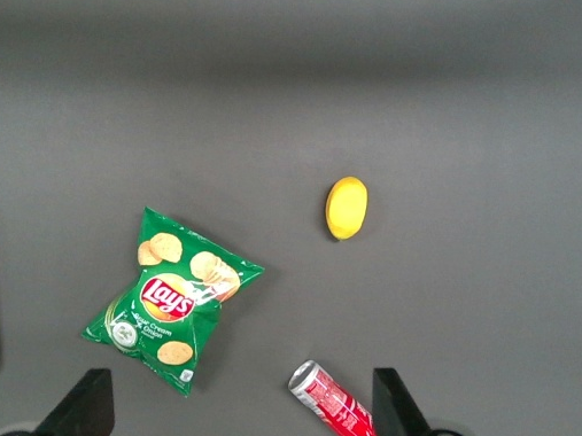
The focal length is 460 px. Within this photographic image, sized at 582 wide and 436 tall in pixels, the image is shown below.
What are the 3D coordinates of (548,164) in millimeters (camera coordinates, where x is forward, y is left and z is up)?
(593, -322, 67)

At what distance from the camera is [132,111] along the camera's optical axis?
0.557 meters

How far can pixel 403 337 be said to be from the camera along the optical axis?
0.609 metres

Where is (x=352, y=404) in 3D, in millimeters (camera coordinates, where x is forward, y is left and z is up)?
(588, -79, -239)

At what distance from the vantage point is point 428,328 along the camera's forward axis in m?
0.608

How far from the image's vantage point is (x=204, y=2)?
0.547m

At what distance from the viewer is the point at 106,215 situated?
57.1 centimetres

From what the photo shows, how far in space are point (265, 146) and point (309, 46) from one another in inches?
5.18

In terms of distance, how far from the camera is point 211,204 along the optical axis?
1.888 ft

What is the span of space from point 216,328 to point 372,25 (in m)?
0.428

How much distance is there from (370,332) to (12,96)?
0.542m

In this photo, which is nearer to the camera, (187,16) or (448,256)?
(187,16)

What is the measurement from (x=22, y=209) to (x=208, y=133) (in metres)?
0.256

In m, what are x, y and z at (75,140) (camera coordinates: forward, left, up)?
(0.558, 0.270, 0.097)

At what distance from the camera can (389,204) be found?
58.5 centimetres

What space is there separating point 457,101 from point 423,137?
59 millimetres

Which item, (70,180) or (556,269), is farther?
(556,269)

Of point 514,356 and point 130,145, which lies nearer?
point 130,145

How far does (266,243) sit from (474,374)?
0.328 m

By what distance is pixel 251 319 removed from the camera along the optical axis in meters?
0.595

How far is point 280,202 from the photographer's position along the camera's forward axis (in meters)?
0.579
